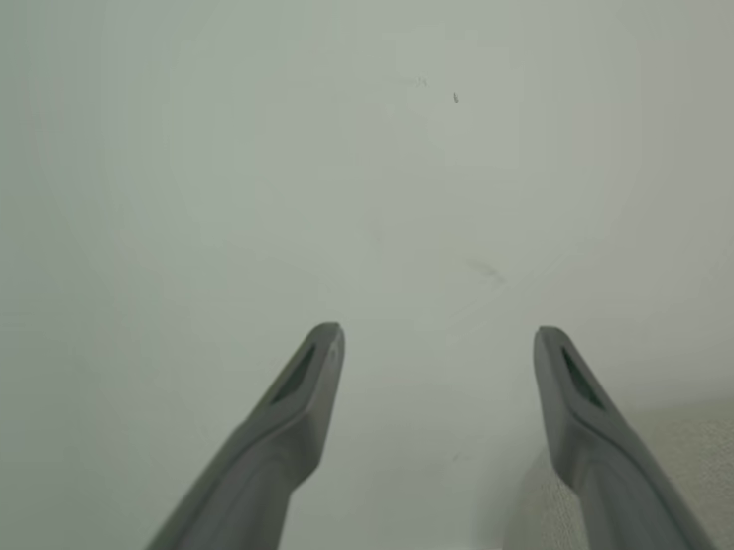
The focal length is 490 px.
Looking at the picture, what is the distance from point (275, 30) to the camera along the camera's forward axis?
425 millimetres

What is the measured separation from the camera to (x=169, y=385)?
530 millimetres

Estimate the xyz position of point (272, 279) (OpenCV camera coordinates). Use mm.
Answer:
(-91, 5, 487)

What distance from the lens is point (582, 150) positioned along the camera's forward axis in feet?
1.382

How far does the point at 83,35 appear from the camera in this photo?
442 millimetres

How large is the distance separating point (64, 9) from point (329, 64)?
0.720 feet

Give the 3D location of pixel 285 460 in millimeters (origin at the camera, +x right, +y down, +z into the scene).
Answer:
(-14, 31, 82)

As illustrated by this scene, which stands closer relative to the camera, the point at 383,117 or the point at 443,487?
the point at 383,117

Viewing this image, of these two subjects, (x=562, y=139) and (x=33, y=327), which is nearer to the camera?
(x=562, y=139)

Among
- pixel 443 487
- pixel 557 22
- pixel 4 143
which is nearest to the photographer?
pixel 557 22

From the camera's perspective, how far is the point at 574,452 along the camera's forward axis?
0.078 metres

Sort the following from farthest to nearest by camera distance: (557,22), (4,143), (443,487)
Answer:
(443,487), (4,143), (557,22)

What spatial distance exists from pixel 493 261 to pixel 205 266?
275 millimetres

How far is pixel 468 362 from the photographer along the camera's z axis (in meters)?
0.492

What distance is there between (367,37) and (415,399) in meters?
0.348

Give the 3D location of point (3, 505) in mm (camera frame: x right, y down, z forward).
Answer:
(-425, 271, 597)

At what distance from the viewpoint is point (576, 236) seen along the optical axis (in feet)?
1.457

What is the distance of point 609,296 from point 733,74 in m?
0.226

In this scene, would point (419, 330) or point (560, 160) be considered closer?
point (560, 160)

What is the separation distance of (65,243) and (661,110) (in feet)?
1.840

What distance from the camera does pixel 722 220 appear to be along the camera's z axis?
16.66 inches

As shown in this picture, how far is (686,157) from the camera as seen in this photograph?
412mm

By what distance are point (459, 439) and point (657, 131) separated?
1.215 ft
